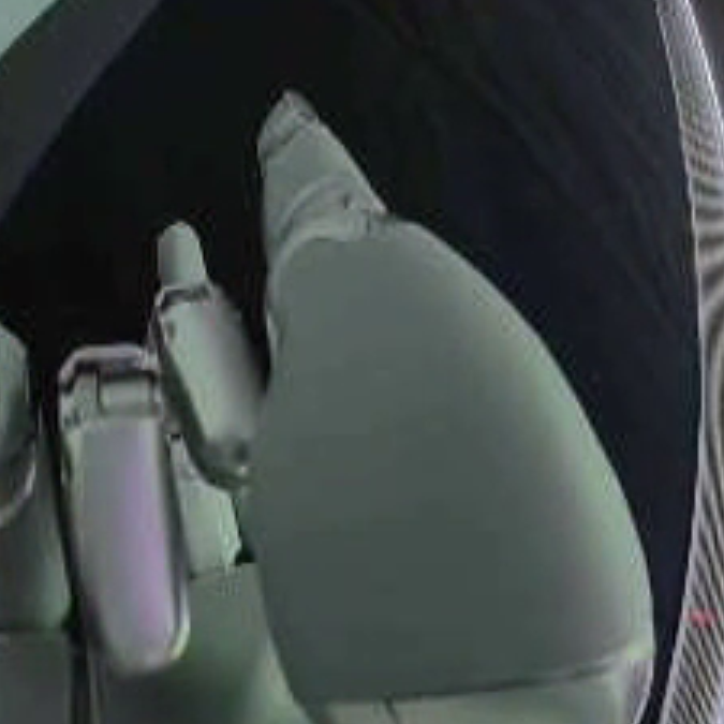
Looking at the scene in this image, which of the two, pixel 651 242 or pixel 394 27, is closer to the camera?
pixel 394 27

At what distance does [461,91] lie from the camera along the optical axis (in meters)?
0.874

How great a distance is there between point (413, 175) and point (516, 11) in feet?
2.477

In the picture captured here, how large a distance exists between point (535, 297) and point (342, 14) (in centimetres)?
60.8

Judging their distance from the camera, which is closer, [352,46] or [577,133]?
[352,46]

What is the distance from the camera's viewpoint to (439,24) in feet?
2.927

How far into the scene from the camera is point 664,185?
4.375 feet

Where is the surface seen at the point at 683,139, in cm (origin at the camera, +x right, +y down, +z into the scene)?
(149.9, -75.7, 158.1)

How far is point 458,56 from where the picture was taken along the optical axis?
0.898 metres

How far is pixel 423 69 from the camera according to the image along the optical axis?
829 mm

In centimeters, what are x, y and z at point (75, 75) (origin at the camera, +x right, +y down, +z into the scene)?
(-18.8, -15.1, 21.8)

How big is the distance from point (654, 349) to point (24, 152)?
134.3 cm

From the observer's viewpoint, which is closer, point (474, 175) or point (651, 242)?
point (474, 175)

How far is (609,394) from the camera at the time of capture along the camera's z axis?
92.7 centimetres

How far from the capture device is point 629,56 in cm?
147.0

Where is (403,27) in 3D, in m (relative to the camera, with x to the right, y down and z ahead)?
(0.106, -0.581, 0.830)

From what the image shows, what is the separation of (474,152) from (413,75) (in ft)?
0.596

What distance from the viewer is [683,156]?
1537 millimetres

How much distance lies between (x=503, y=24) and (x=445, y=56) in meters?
0.326

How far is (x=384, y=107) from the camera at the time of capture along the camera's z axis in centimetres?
75.5

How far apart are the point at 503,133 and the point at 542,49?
0.425m
